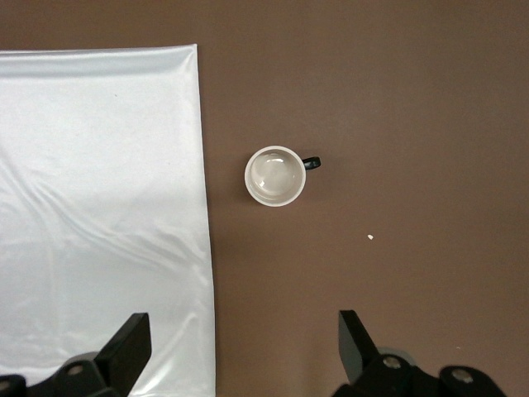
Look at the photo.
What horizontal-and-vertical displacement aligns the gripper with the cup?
You'd go 33mm to the right and 62mm up.

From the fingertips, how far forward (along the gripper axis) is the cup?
Approx. 426mm.

